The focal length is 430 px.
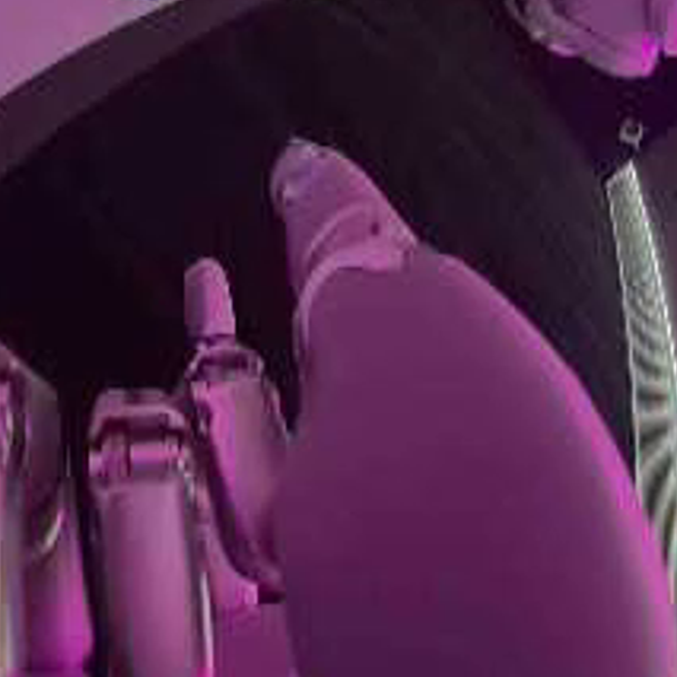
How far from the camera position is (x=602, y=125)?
2.205 m

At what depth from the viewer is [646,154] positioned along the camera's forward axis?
2173 mm

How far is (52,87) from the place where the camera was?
0.224 meters

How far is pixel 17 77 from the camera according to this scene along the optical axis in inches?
7.11

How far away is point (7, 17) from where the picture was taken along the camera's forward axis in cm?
14.8

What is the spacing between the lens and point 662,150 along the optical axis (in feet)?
6.785

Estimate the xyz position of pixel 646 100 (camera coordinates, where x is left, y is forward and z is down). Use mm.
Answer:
(-1862, 2052, -1156)

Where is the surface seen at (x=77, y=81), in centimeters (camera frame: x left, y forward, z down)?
(18.1, 24.5, -14.5)

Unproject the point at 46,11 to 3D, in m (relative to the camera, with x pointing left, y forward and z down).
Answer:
(0.153, 0.170, -0.140)

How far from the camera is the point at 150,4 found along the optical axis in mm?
255

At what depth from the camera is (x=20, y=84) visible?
190mm

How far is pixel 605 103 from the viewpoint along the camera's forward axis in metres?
2.138
